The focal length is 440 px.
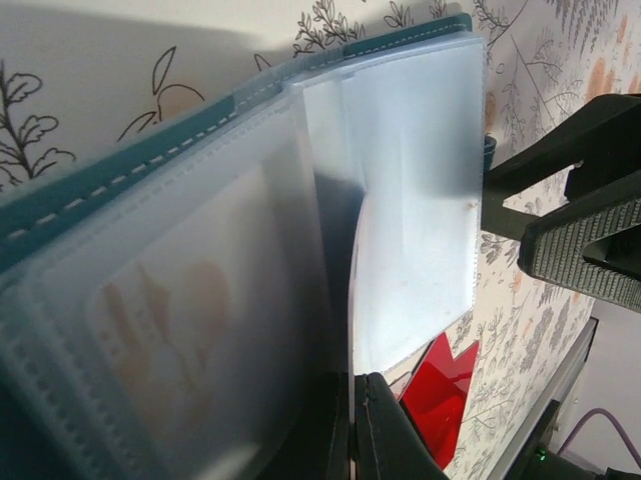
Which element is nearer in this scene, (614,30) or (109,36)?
(109,36)

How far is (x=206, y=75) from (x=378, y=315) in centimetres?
8.3

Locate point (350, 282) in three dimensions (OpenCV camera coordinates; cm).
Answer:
(0.8, 1.1, 11.2)

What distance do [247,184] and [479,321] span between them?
184 mm

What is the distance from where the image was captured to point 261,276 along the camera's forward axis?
0.09 meters

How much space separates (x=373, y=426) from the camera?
0.07 m

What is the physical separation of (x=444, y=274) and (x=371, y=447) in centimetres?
8.9

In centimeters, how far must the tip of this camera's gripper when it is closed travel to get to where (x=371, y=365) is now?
3.9

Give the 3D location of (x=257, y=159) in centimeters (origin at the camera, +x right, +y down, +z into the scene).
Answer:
(-1.2, -1.6, 8.5)

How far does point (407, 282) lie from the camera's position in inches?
5.25

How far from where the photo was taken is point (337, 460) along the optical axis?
0.06 meters

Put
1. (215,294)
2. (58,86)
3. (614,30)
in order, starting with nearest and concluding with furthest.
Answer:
1. (58,86)
2. (215,294)
3. (614,30)

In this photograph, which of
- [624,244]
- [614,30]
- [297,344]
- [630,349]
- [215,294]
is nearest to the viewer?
[215,294]

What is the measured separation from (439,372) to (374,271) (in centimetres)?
10.4

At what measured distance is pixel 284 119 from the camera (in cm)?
8.8

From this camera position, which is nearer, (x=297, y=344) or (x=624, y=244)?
(x=297, y=344)

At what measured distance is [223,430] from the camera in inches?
3.69

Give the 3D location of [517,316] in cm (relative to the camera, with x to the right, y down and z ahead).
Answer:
(13.4, 5.2, 28.7)

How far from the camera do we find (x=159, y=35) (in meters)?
0.07

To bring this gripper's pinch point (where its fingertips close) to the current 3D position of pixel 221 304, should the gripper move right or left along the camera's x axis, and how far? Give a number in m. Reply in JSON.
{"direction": "left", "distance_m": 0.027}

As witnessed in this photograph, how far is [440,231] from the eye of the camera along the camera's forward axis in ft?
0.43

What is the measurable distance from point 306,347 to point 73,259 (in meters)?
0.06

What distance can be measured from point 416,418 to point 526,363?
20.4 centimetres

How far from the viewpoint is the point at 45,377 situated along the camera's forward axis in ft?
0.22

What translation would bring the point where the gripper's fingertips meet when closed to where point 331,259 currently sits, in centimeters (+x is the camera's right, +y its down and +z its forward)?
(-0.5, -2.9, 1.4)

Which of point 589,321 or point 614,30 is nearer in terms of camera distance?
point 614,30

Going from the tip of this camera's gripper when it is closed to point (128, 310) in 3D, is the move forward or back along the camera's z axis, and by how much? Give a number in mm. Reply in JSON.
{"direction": "back", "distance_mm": 22}
